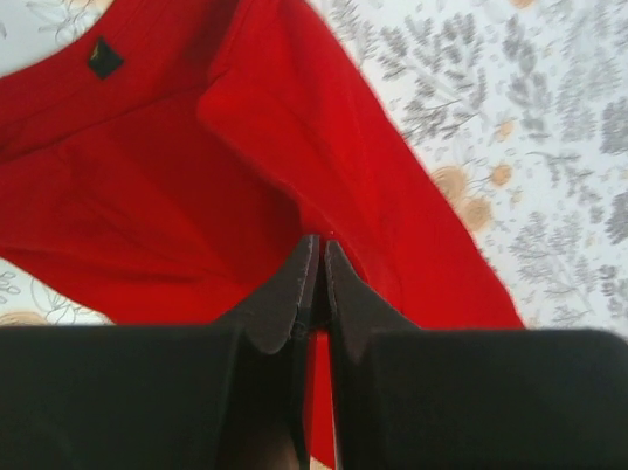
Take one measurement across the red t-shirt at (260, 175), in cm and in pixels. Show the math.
Actual span ≈ 22.3 cm
Opposite edges: (71, 298), (376, 100)
Span in the image = √((376 - 71)² + (298 - 100)²) = 364 px
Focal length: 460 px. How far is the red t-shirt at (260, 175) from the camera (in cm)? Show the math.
Depth = focal length · actual span / span in the image = 460 · 22.3 / 364 = 28.2 cm
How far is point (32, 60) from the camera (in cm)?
23.4
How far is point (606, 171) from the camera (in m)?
0.423
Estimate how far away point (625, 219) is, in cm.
45.3
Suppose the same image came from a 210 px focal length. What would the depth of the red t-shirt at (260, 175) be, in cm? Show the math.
Depth = focal length · actual span / span in the image = 210 · 22.3 / 364 = 12.9 cm
